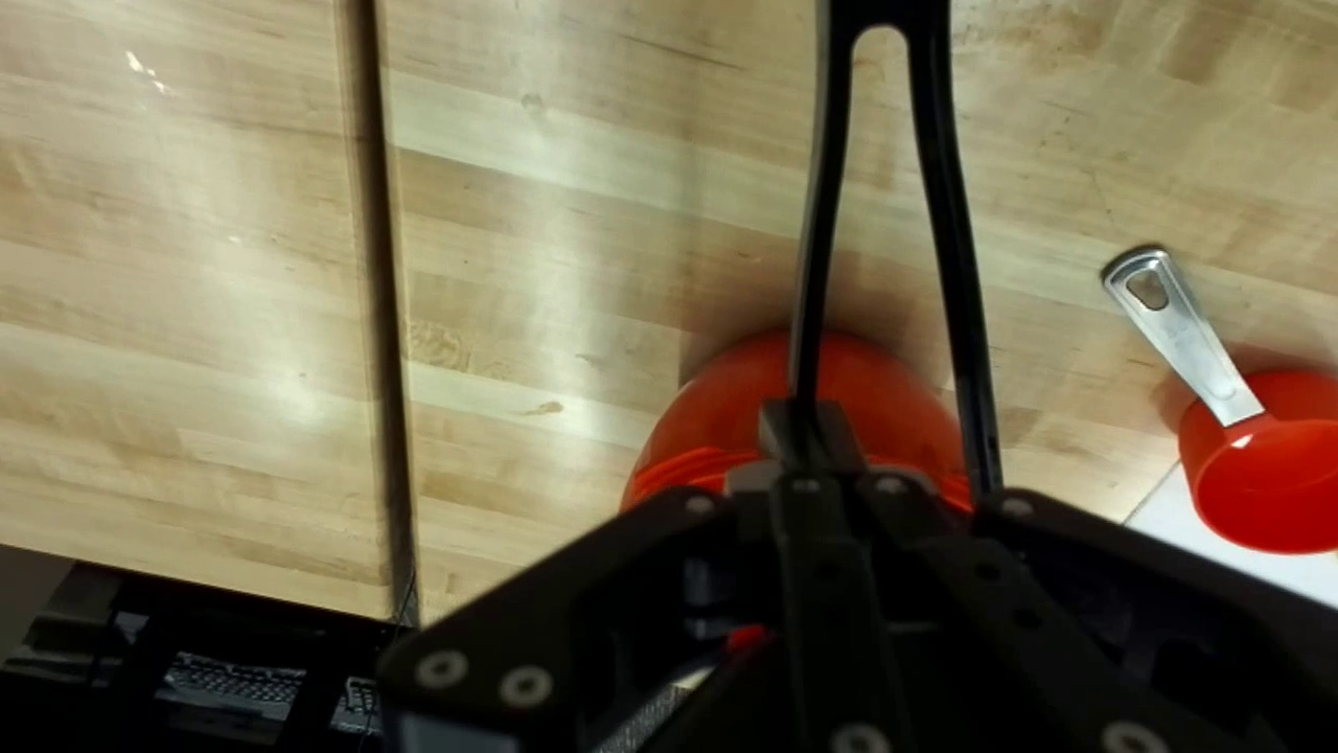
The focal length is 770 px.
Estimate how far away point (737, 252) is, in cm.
27.1
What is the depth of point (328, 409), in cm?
36.4
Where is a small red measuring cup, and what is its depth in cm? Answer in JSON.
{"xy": [1261, 419], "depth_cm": 25.9}
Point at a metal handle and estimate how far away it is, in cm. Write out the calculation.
Location: (1168, 317)
Endpoints: (1124, 253), (1239, 421)
Size in pixels = √((1239 - 1124)² + (421 - 253)²) = 204 px
True size ≈ 7.0 cm
Depth = focal length × true size / size in pixels = 770 × 7.0 / 204 = 26.4 cm
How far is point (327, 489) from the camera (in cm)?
41.6
